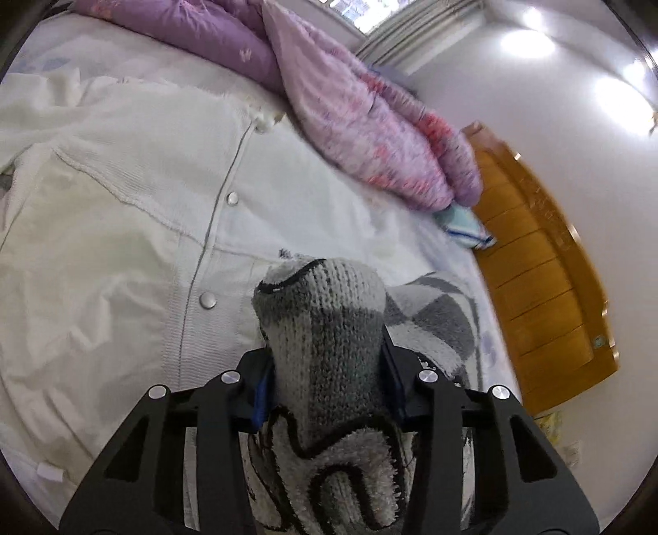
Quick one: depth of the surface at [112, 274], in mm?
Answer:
~136mm
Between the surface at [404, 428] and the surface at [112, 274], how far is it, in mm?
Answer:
~203mm
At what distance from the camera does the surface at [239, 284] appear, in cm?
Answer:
~22cm
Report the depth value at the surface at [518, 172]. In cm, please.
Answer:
~110cm
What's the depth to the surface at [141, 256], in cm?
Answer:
~16cm
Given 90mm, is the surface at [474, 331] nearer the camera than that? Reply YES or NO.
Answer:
NO
